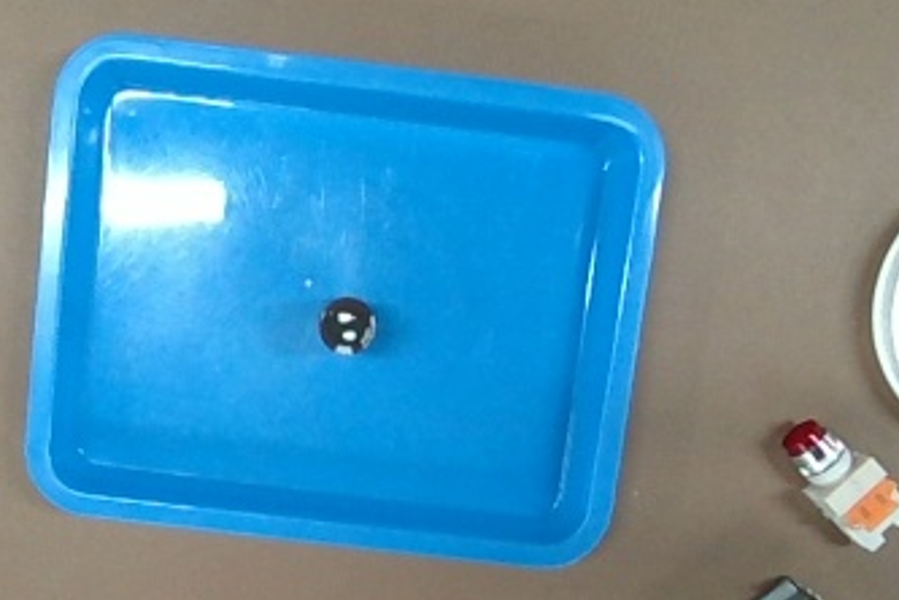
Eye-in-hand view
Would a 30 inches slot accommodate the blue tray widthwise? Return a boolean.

true

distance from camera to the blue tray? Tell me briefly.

Estimated at 23.5 inches.

